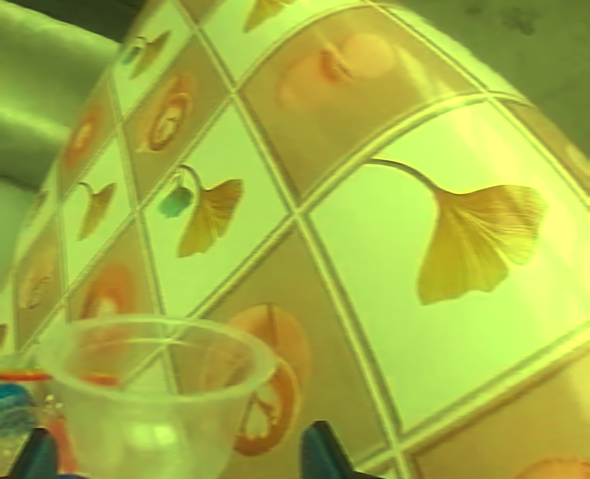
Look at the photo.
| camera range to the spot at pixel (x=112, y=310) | 27 centimetres |
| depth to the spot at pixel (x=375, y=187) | 17 centimetres |
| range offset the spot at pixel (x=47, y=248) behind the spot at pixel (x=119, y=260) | 9 centimetres |
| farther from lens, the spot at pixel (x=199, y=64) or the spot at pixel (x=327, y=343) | the spot at pixel (x=199, y=64) |
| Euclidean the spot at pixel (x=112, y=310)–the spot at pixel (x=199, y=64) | 17 centimetres |
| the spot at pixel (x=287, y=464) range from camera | 16 centimetres |
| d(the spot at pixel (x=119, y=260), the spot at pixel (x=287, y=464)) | 18 centimetres |
